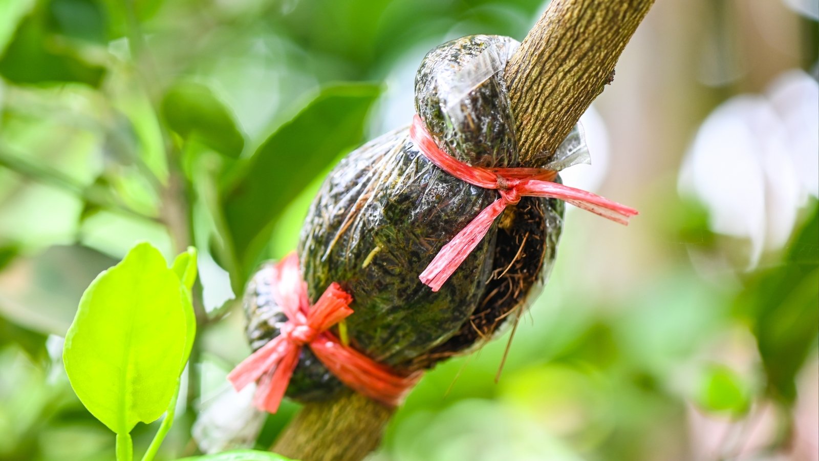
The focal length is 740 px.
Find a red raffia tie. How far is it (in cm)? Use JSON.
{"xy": [508, 197], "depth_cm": 18.5}
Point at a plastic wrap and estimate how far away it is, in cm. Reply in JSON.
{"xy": [420, 219], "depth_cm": 19.0}
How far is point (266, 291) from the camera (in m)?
0.234
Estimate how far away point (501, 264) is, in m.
0.205
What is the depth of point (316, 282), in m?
0.214
